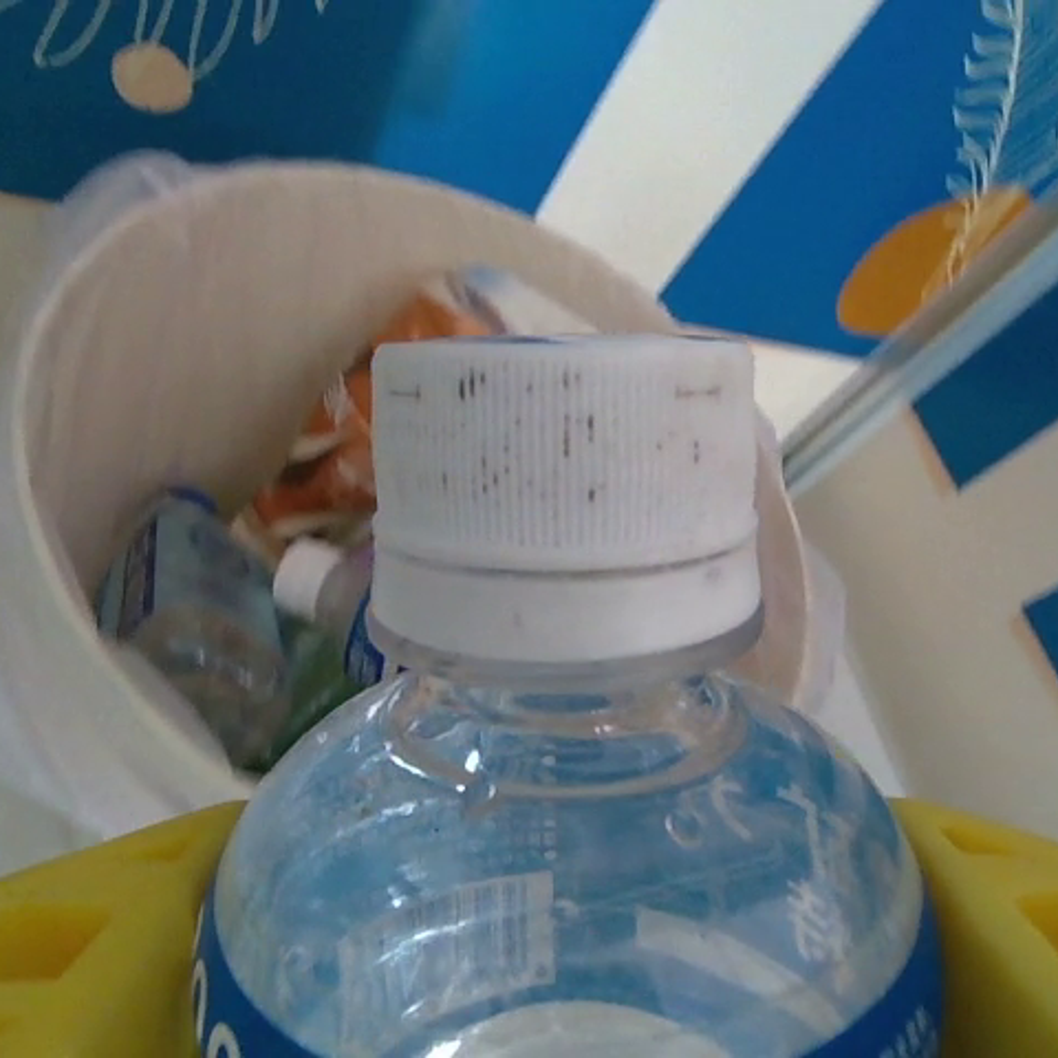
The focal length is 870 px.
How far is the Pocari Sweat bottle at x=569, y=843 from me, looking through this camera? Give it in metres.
0.057 metres.
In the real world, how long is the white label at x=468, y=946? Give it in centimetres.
1.4 centimetres.
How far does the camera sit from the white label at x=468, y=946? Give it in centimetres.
5.3 centimetres.
